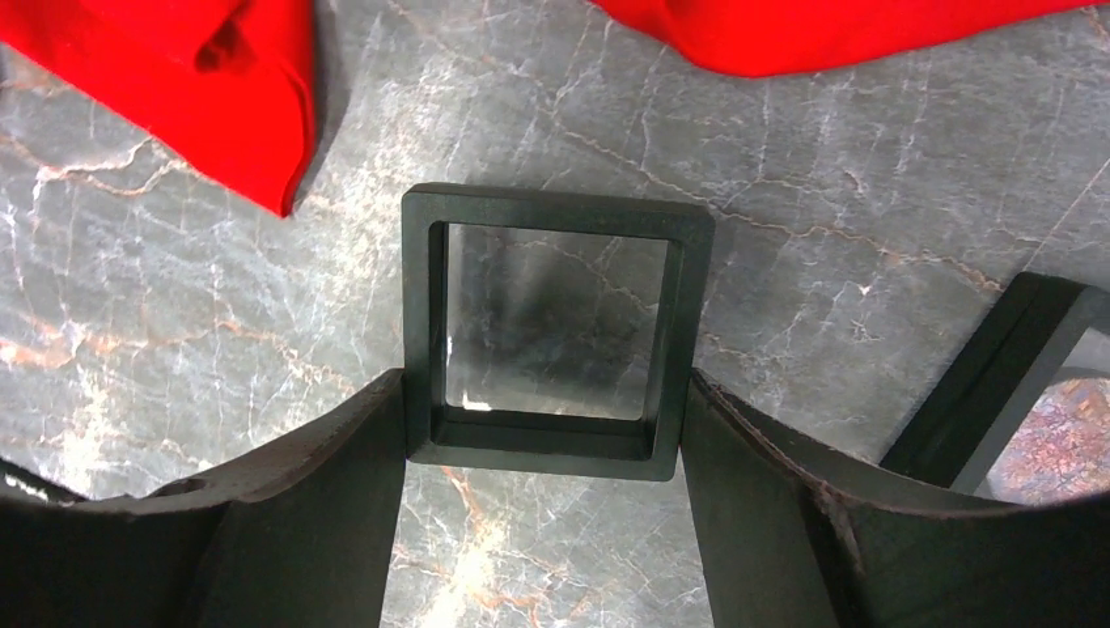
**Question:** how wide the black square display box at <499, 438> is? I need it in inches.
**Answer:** 2.7 inches

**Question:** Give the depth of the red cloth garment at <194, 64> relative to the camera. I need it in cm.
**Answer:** 14.1 centimeters

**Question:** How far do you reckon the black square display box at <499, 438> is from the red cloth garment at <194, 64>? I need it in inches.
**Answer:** 4.8 inches

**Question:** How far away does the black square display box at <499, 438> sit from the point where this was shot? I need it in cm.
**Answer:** 14.5 centimeters

